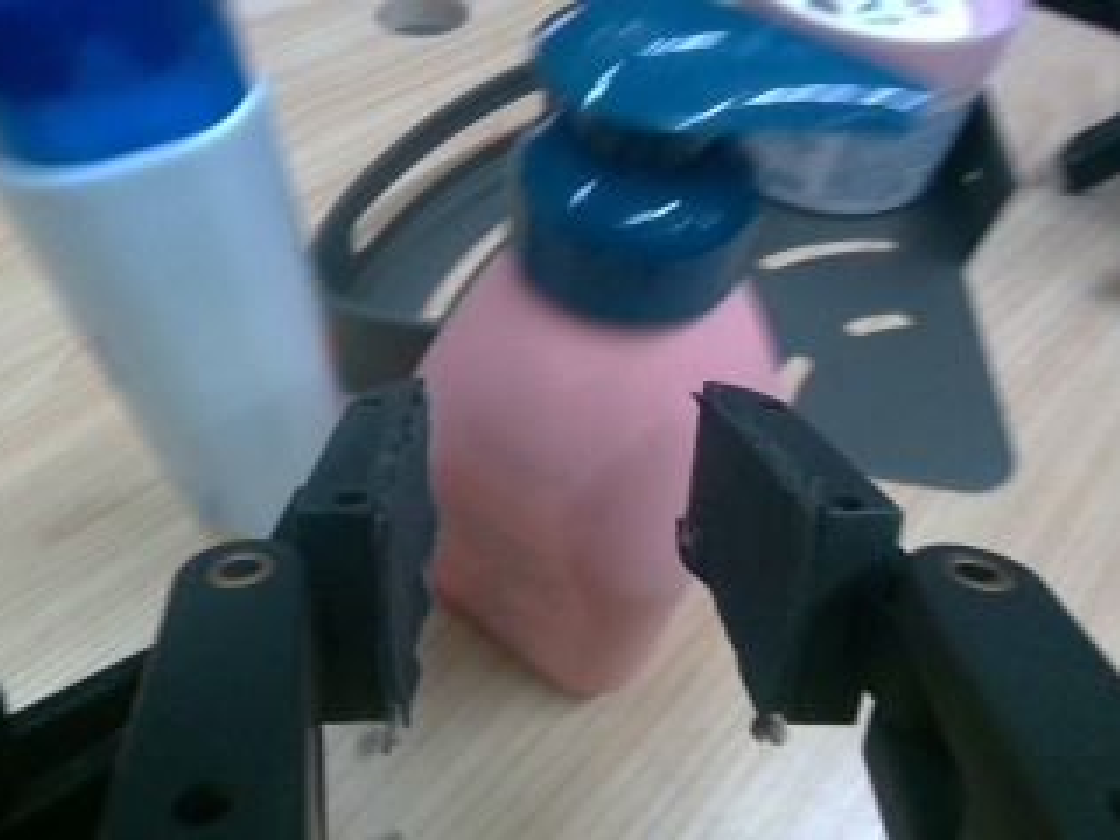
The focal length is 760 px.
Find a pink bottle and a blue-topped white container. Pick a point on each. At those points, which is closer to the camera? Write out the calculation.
Pink bottle: pixel (603, 320), depth ≈ 11.6 cm
Blue-topped white container: pixel (120, 113), depth ≈ 7.8 cm
Comparison: 7.8 < 11.6
Closer to the camera: blue-topped white container
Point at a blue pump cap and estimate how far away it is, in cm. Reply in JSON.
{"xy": [92, 78], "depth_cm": 7.5}
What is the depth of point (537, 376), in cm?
12.3
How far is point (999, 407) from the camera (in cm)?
24.4
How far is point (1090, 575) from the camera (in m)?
0.210
